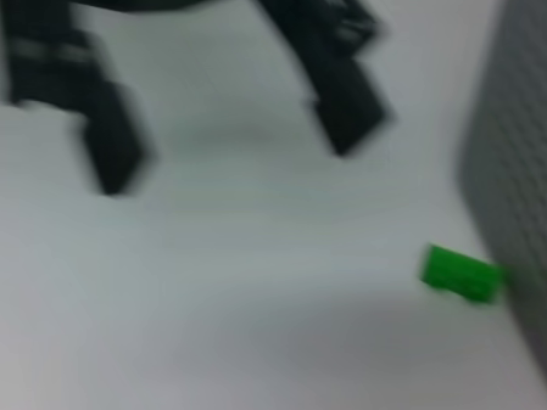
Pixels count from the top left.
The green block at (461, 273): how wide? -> around 1.7 cm
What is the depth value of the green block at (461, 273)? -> around 31.0 cm
